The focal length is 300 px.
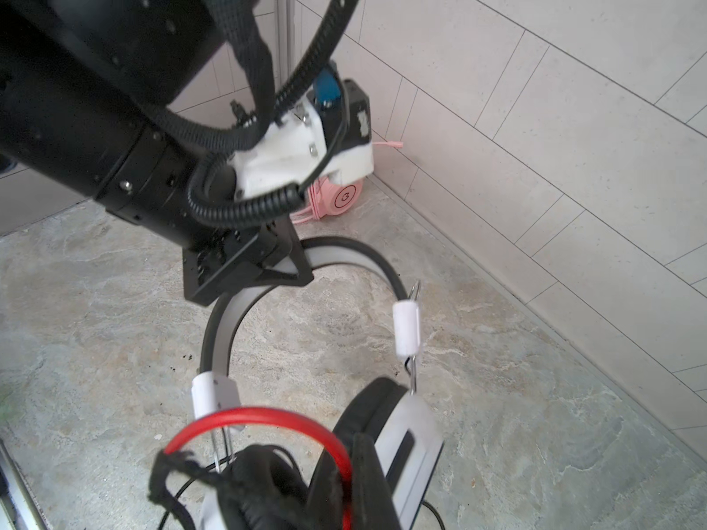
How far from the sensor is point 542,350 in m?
0.548

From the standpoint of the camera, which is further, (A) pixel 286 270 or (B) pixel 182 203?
(A) pixel 286 270

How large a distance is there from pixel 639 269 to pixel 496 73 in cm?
34.3

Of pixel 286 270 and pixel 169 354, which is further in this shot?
pixel 169 354

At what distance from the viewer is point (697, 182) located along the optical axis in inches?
14.43

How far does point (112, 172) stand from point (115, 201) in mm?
14

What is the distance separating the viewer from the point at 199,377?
20.0 centimetres

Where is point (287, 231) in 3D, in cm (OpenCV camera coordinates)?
(-4.3, -1.9, 19.1)

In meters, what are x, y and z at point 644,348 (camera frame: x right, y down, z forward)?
(0.484, 0.131, 0.497)

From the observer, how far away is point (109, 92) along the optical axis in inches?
5.15

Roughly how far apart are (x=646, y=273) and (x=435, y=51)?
0.450 meters

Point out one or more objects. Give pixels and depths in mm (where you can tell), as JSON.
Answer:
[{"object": "short red wire", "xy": [262, 415]}, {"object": "earcups", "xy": [409, 441], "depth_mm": 150}, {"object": "headband", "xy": [224, 330], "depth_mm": 226}, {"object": "pink headphones", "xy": [339, 197]}]

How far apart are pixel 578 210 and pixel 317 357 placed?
0.459m

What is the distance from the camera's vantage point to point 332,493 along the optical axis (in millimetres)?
67

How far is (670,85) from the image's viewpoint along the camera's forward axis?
34.7 cm

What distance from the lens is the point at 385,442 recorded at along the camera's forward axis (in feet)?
0.477

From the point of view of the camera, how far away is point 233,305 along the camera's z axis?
228 millimetres

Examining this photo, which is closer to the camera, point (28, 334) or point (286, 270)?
point (286, 270)
